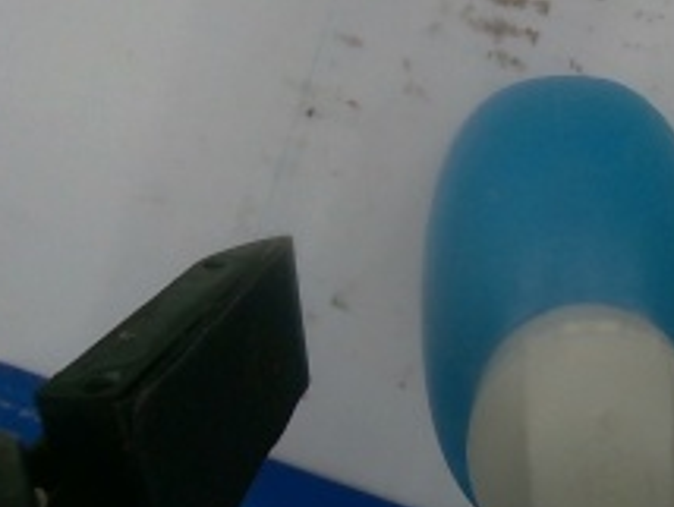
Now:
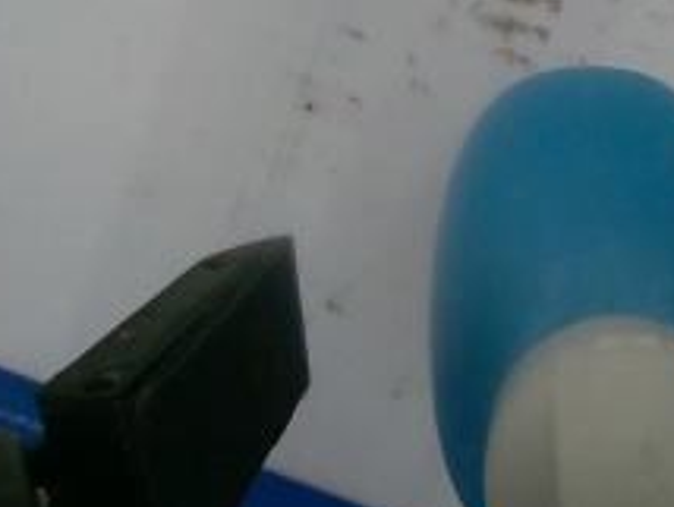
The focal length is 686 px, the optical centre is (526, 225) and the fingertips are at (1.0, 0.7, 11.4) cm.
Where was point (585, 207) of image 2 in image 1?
[561, 209]
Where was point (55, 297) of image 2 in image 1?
[73, 301]
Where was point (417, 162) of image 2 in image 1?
[415, 162]
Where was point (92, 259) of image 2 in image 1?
[107, 264]
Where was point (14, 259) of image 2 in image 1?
[33, 266]
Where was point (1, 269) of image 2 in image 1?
[22, 275]
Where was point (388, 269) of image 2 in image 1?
[390, 266]
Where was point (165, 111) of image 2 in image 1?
[172, 120]
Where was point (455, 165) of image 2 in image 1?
[443, 166]
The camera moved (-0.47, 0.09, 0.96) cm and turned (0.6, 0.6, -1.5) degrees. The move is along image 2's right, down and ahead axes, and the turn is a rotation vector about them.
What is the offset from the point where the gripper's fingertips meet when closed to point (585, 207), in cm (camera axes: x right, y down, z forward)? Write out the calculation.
Match in image 1: (561, 209)
Lens distortion: small
With the camera's turn undone = (561, 209) rotated by (-0.6, -0.6, 1.5) degrees = (554, 217)
Parallax in x = 554 - 585 = -31 px
Pixels from centre = 554 - 526 = 28 px
Depth = (focal length · move right - pixels from centre · move ahead) / parallax = (686 · (-0.47) - 28 · 0.96) / (-31) = (-322.42 - 26.88) / (-31) = -349.3 / (-31) = 11.3 cm
Right of the camera = (x - centre x) · depth / focal length = (585 - 526) · 11.3 / 686 = 1.0 cm
Down from the camera = (y - centre y) · depth / focal length = (207 - 225) · 11.3 / 686 = -0.3 cm
From the fingertips = (right, down, depth) - fingertips = (1.0, -0.3, 11.3) - (1.0, 0.7, 11.4) = (0.0, -1.0, -0.1) cm
If I closed now, would that point be between the fingertips? maybe
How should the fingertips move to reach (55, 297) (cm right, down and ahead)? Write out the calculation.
Match in image 1: (73, 301)
Lens distortion: small
With the camera's turn undone = (73, 301) rotated by (-0.6, -0.6, 1.5) degrees = (60, 297)
Parallax in x = 60 - 55 = 5 px, too small to triangulate
Estimated depth ≈ 26.5 cm
Right of the camera ≈ -18.4 cm
Down from the camera ≈ 2.8 cm
From the fingertips = (right, down, depth) - fingertips = (-18.4, 2.8, 26.5) - (1.0, 0.7, 11.4) = (-19.4, 2.1, 15.1) cm
If I closed now, would that point be between the fingertips? no
